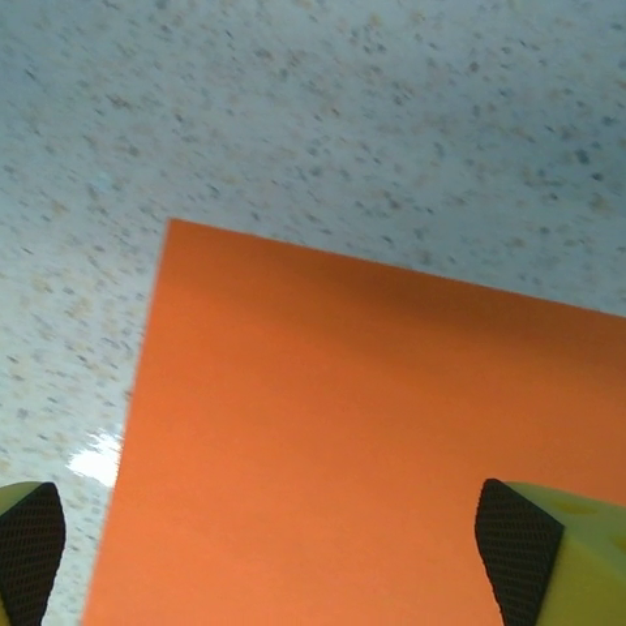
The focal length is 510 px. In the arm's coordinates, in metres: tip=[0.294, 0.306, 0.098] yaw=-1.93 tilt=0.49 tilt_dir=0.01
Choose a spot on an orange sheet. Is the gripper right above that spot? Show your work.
Orange sheet: at (329, 404)
Where the gripper would land: (317, 415)
Offset right in the image ≈ 0.005 m
Offset up in the image ≈ 0.004 m
Image right, in the arm's axes = (cos(yaw), sin(yaw)) = (cos(-1.93), sin(-1.93)) = (-0.352, -0.936)
Image up, in the arm's axes = (-sin(yaw), cos(yaw)) = (0.936, -0.352)
Move = offset right × image right + offset up × image up = 0.005 × (-0.352, -0.936) + 0.004 × (0.936, -0.352) = (0.002, -0.006) m
Target = tip + move = (0.294, 0.306) + (0.002, -0.006) = (0.296, 0.300) m
Length of the move = √(0.002² + (-0.006)²) = 0.006 m
Lined up (within 0.02 m)? 0.006 < 0.02, so yes
